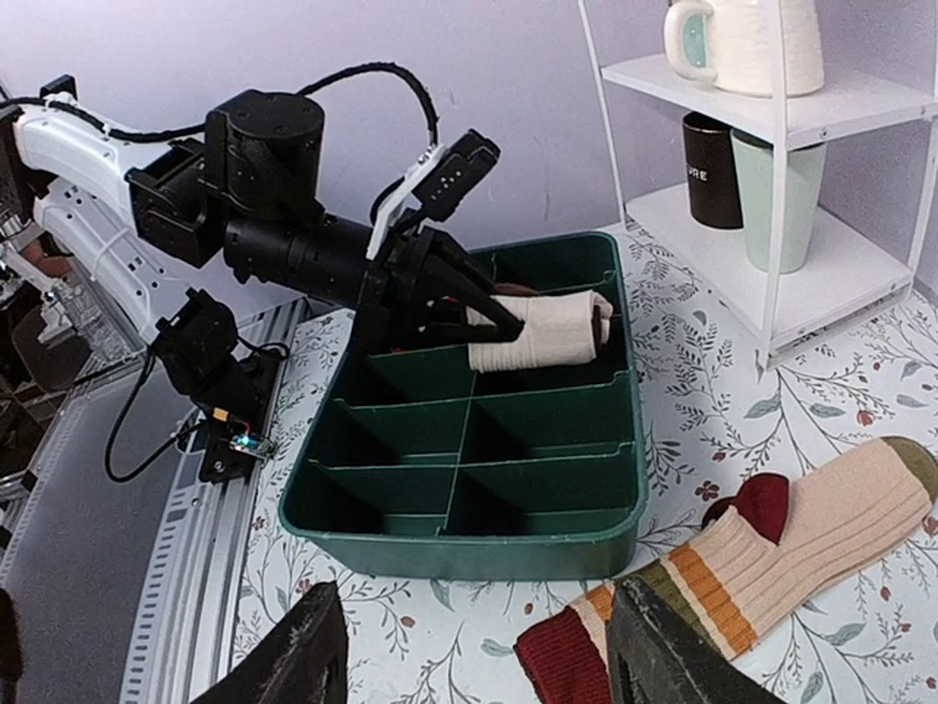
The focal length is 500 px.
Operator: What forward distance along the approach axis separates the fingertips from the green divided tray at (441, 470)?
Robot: approx. 7.7 in
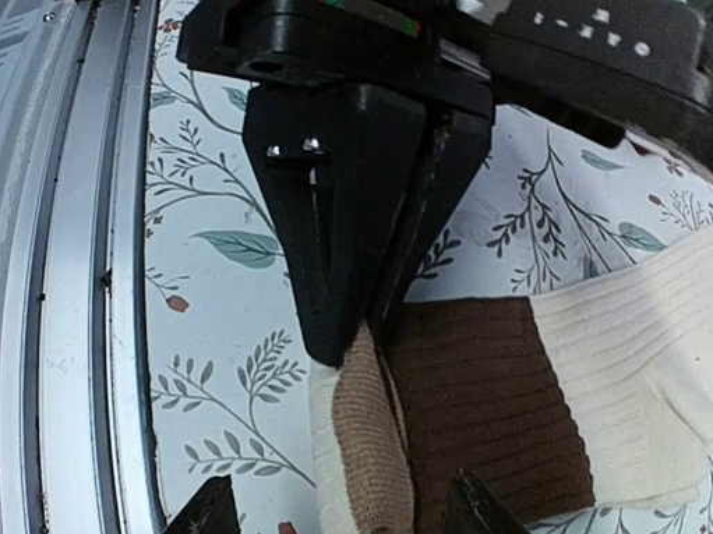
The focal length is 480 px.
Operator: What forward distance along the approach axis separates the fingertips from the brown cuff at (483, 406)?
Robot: approx. 1.8 in
